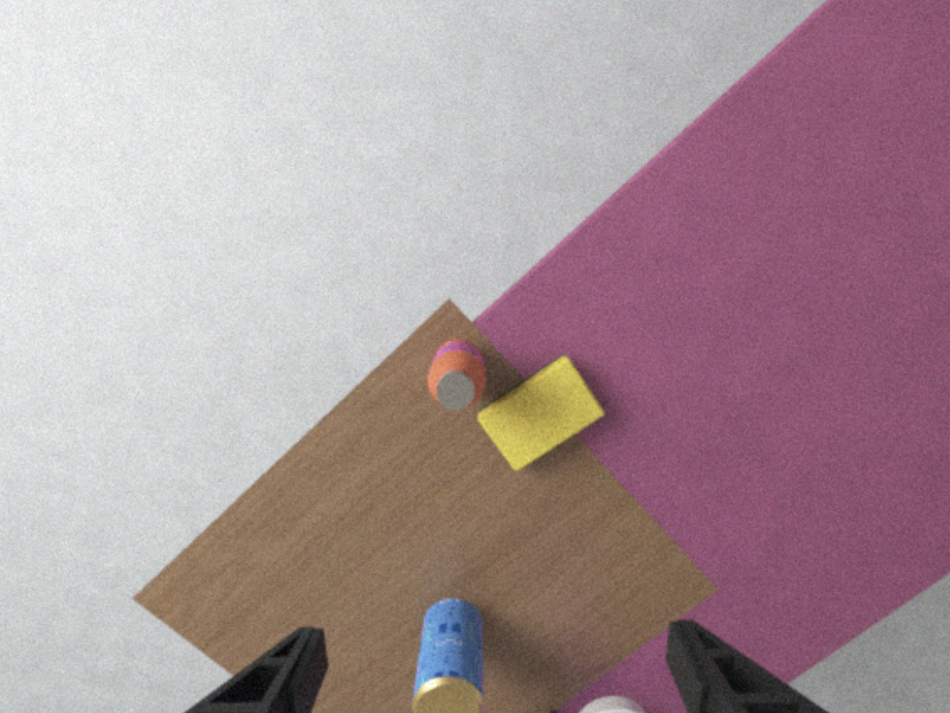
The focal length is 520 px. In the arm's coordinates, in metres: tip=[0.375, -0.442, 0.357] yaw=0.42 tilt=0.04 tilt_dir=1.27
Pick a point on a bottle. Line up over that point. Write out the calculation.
Bottle: pixel (458, 374)
Spot straight below the gripper: (480, 344)
Gap right in the image ≈ -0.018 m
Gap up in the image ≈ -0.004 m
Image right, in the arm's axes = (cos(yaw), sin(yaw)) = (cos(0.42), sin(0.42)) = (0.913, 0.408)
Image up, in the arm's axes = (-sin(yaw), cos(yaw)) = (-0.408, 0.913)
Move = gap right × image right + gap up × image up = -0.018 × (0.913, 0.408) + (-0.004) × (-0.408, 0.913) = (-0.015, -0.011) m
New position = tip + move = (0.375, -0.442) + (-0.015, -0.011) = (0.360, -0.453) m
Distance to move = √((-0.015)² + (-0.011)²) = 0.019 m
Lined up before moving (within 0.02 m)? 0.019 < 0.02, so yes
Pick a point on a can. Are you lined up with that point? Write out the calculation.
Can: pixel (449, 668)
Spot straight below the gripper: (480, 344)
Gap right in the image ≈ -0.036 m
Gap up in the image ≈ -0.284 m
Image right, in the arm's axes = (cos(yaw), sin(yaw)) = (cos(0.42), sin(0.42)) = (0.913, 0.408)
Image up, in the arm's axes = (-sin(yaw), cos(yaw)) = (-0.408, 0.913)
Move = gap right × image right + gap up × image up = -0.036 × (0.913, 0.408) + (-0.284) × (-0.408, 0.913) = (0.083, -0.274) m
New position = tip + move = (0.375, -0.442) + (0.083, -0.274) = (0.458, -0.716) m
Distance to move = √(0.083² + (-0.274)²) = 0.286 m
Lined up (within 0.02 m)? 0.286 ≥ 0.02, so no
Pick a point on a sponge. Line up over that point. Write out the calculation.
Sponge: pixel (540, 412)
Spot straight below the gripper: (480, 344)
Gap right in the image ≈ 0.058 m
Gap up in the image ≈ -0.064 m
Image right, in the arm's axes = (cos(yaw), sin(yaw)) = (cos(0.42), sin(0.42)) = (0.913, 0.408)
Image up, in the arm's axes = (-sin(yaw), cos(yaw)) = (-0.408, 0.913)
Move = gap right × image right + gap up × image up = 0.058 × (0.913, 0.408) + (-0.064) × (-0.408, 0.913) = (0.079, -0.035) m
New position = tip + move = (0.375, -0.442) + (0.079, -0.035) = (0.454, -0.477) m
Distance to move = √(0.079² + (-0.035)²) = 0.086 m
Lined up before moving (within 0.02 m)? 0.086 ≥ 0.02, so no
